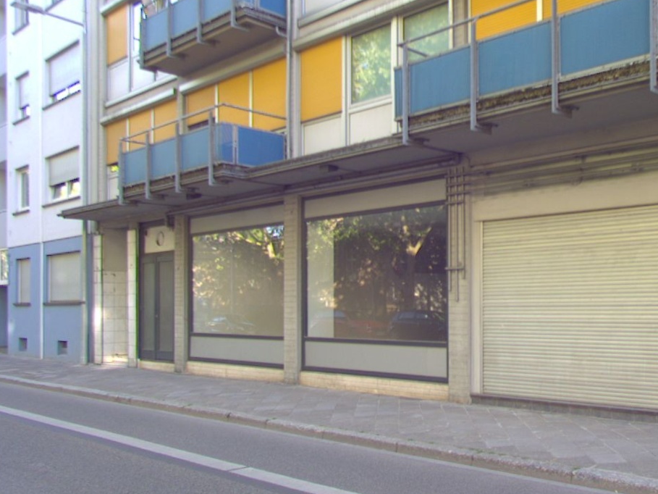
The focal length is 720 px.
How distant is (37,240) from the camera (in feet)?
74.9

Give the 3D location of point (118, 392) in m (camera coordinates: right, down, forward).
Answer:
(-3.92, 2.68, 14.22)

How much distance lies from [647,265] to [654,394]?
1502mm

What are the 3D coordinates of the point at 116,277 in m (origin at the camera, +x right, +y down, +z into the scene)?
(-5.41, 0.79, 19.69)

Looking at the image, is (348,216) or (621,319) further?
(348,216)

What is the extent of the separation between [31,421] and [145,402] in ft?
6.31

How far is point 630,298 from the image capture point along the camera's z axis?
8415mm

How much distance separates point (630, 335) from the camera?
8.36 meters

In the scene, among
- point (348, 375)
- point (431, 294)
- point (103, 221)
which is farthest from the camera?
point (431, 294)

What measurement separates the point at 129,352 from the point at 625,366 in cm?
1283

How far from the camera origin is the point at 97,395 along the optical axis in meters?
13.8

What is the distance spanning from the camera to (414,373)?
1109 cm

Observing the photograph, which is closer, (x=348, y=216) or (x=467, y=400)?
(x=467, y=400)

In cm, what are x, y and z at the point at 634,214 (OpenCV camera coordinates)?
(372, -39, 844)

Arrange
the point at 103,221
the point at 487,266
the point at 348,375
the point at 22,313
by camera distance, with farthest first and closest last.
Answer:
the point at 22,313
the point at 103,221
the point at 348,375
the point at 487,266

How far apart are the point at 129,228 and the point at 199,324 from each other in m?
3.38

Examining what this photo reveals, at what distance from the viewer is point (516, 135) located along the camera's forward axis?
922cm

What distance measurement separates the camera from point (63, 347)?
70.7ft

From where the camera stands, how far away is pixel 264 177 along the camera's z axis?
12.7m

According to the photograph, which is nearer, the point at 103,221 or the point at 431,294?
the point at 103,221

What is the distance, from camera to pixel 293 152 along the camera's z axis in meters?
13.5

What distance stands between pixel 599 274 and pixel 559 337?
987 millimetres

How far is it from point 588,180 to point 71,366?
51.9 ft
